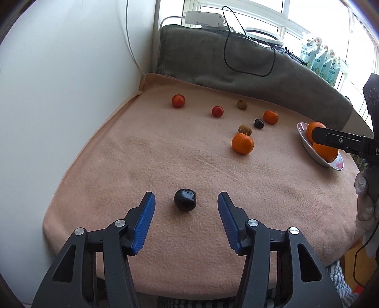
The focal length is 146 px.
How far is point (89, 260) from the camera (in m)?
0.05
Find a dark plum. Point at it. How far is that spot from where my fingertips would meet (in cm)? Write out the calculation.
Where the fingertips would meet: pixel (186, 195), depth: about 13.1 cm
Dark plum: pixel (185, 199), depth: about 14.3 cm
Forward = object depth - fingertip depth = 14.3 - 13.1 = 1.2 cm
Right of the fingertips: about -0.2 cm
Down from the fingertips: about 0.8 cm
Total distance = sqrt(forward^2 + right^2 + down^2) = sqrt(1.2^2 + (-0.2)^2 + 0.8^2) = 1.5 cm
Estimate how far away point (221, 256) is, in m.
0.12
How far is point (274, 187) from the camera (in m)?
0.18
